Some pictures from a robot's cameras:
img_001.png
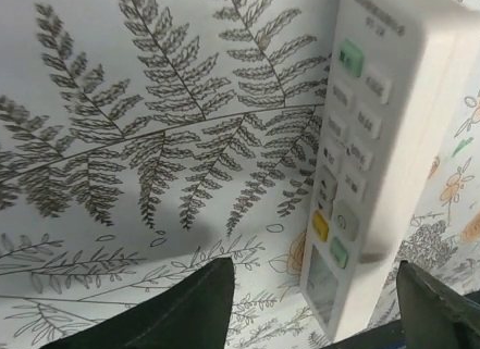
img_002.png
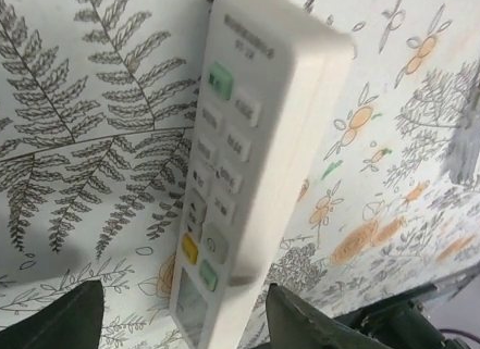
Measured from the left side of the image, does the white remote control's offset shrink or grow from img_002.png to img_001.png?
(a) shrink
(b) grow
b

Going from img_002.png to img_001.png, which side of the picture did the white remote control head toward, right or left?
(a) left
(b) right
b

